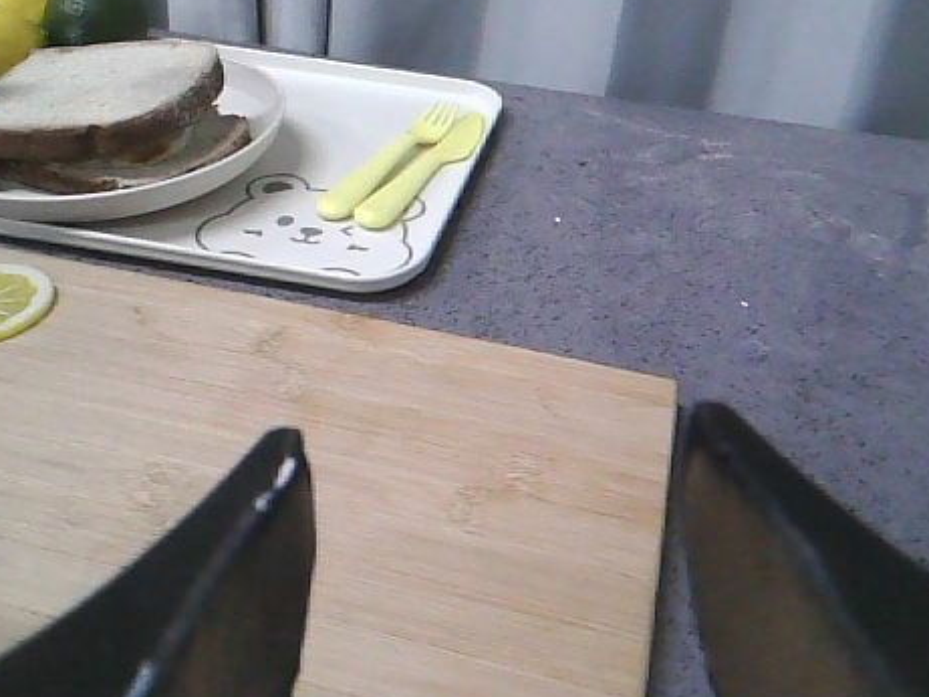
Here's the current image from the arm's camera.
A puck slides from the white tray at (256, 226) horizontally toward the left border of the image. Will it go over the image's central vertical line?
no

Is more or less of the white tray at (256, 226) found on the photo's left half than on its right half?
more

